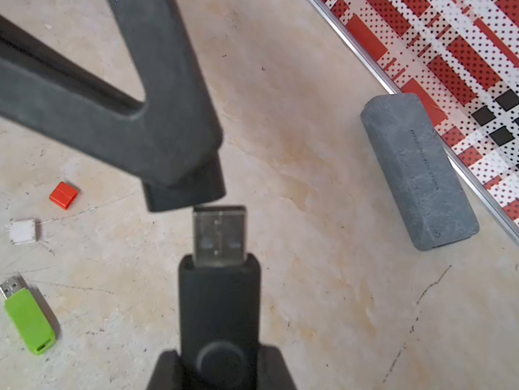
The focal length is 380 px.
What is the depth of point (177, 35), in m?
0.062
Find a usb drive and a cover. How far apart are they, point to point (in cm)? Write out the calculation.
Usb drive: pixel (217, 325), depth ≈ 8.7 cm
Cover: pixel (185, 190), depth ≈ 7.6 cm
Difference across the image ≈ 3.0 cm
Depth difference = 8.7 - 7.6 = 1.1 cm
Straight-line distance = √(difference across the image² + depth difference²) = √(3.0² + 1.1²) = 3.2 cm
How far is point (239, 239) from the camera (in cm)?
8.6
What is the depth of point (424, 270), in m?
0.389
